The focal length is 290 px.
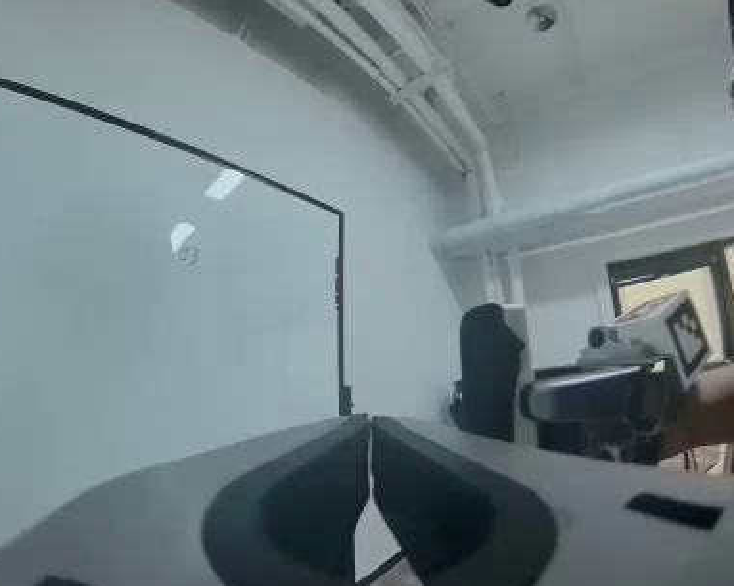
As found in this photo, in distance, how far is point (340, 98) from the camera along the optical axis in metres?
1.591

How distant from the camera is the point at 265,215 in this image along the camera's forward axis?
762 millimetres

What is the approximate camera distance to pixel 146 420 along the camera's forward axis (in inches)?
18.66

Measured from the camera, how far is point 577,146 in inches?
71.74

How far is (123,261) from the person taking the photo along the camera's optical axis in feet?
1.587

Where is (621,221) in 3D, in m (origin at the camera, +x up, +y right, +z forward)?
(0.487, 1.814, 1.616)

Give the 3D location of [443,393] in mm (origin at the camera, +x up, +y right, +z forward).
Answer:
(-705, 530, 1931)

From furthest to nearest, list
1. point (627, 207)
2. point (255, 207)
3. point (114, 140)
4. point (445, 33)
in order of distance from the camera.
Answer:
point (445, 33)
point (627, 207)
point (255, 207)
point (114, 140)

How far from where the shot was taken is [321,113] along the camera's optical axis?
143.4 cm

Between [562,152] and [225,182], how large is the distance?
2.431 meters

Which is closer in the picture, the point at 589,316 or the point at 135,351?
the point at 135,351

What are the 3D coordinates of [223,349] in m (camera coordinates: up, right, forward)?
(-0.133, -0.331, 0.626)

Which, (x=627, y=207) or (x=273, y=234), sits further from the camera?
(x=627, y=207)

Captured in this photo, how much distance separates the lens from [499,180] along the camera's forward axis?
2143 mm

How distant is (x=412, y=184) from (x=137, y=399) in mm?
2093

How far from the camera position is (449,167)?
252.5 centimetres

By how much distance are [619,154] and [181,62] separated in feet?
9.181

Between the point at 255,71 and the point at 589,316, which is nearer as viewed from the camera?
the point at 255,71

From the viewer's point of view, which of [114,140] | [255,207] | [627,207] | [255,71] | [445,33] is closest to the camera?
[114,140]

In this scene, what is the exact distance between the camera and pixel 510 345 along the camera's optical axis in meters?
0.178

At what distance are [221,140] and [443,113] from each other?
1.764 meters

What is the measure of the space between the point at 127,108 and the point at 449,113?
2.100m

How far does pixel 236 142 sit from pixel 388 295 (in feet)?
3.534
